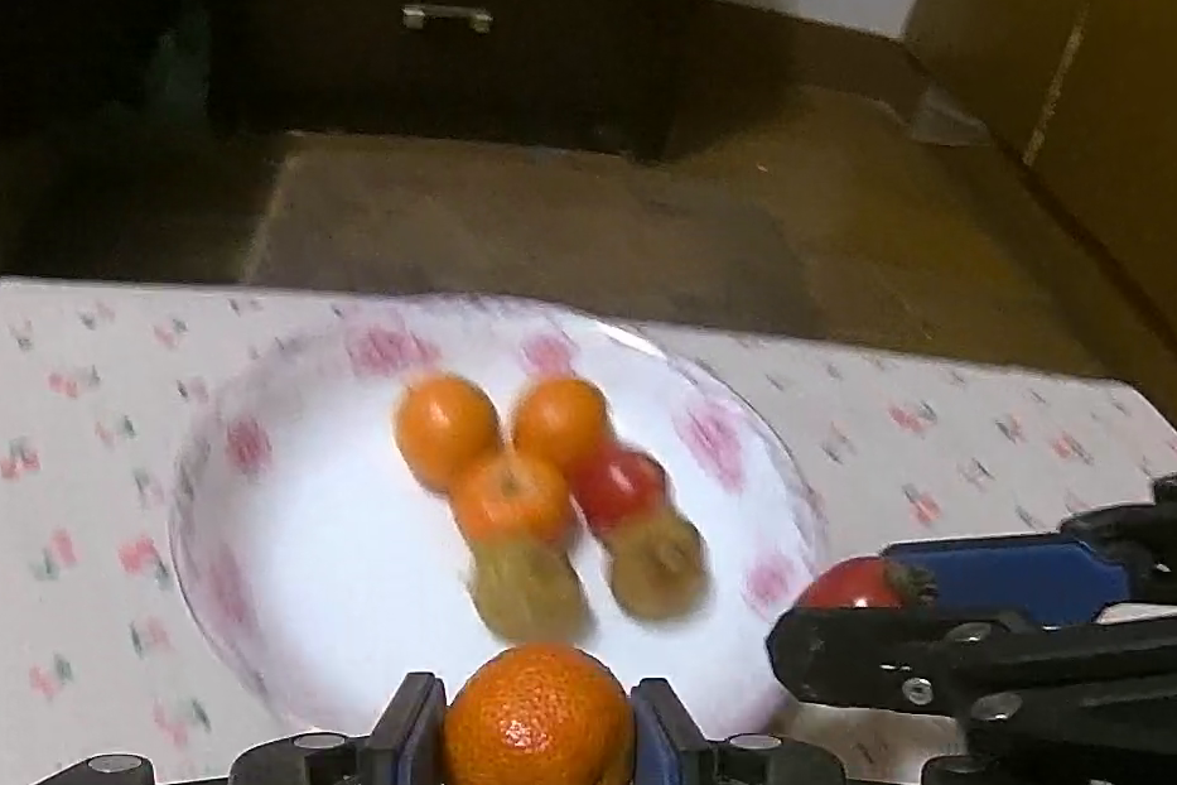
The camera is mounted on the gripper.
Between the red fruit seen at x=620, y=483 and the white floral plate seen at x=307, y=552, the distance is 3.7in.
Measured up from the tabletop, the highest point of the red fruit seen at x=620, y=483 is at 1.5in.
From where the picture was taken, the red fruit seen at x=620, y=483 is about 10.8in away.
